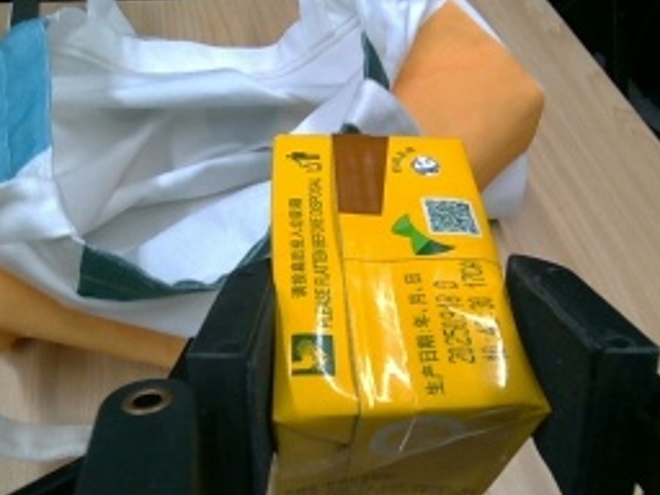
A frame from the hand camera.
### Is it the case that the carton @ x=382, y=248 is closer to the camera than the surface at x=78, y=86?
yes

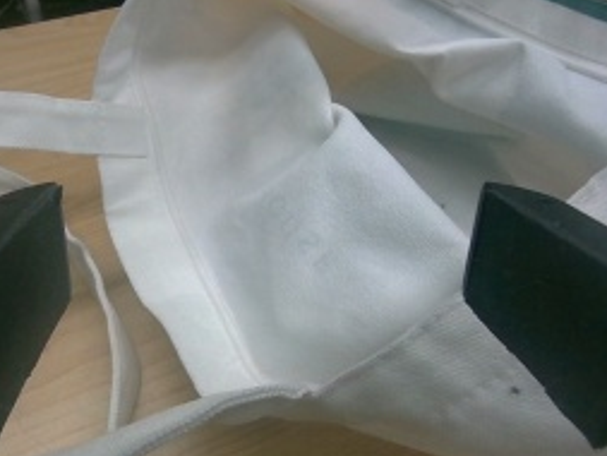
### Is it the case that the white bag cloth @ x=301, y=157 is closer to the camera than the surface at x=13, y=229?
no

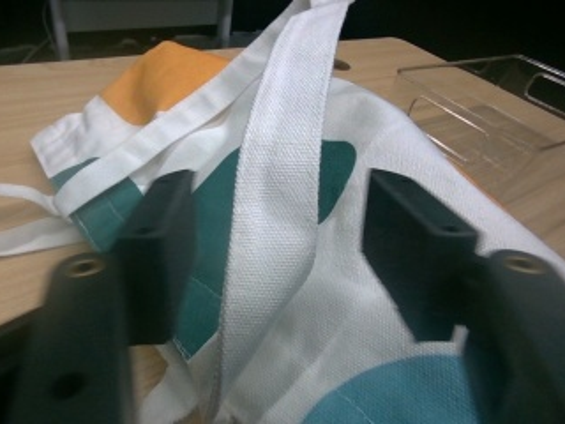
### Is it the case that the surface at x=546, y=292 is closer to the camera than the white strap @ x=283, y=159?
yes

